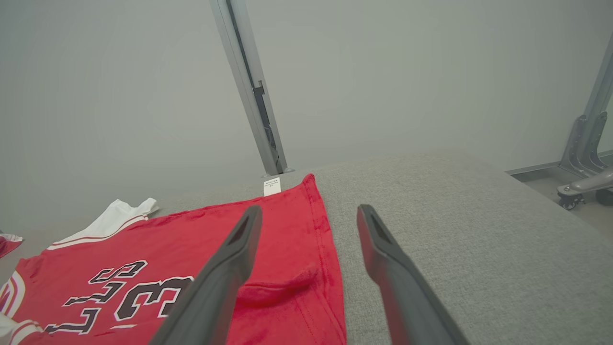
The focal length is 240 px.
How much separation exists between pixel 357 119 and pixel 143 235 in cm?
56.2

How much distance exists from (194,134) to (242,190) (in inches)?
14.07

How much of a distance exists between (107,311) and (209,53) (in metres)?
0.57

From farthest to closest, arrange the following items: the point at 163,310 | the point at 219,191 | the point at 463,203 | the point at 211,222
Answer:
the point at 219,191 → the point at 211,222 → the point at 463,203 → the point at 163,310

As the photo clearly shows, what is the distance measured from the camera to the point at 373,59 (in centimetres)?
58.4

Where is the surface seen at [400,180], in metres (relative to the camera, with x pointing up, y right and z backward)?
(0.015, 0.132, -0.332)

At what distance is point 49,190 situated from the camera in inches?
27.74

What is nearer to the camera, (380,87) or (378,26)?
(378,26)

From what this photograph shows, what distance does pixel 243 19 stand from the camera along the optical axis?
541 mm

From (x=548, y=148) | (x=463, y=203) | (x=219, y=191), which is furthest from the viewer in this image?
(x=548, y=148)

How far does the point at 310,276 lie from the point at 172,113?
24.64 inches

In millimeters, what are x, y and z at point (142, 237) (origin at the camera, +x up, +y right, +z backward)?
(-62, -219, -313)

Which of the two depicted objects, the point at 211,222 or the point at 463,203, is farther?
the point at 211,222

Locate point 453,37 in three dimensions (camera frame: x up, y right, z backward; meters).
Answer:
(0.373, 0.355, -0.558)

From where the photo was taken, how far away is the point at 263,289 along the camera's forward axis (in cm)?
18.4

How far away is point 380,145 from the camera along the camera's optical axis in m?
0.70

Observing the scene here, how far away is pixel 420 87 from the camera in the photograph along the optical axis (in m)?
0.62

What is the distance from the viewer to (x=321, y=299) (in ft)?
0.62

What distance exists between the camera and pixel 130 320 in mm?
208

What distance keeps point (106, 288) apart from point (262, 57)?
1.832ft

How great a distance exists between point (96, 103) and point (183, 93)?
0.23m

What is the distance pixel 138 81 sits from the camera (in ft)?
1.90
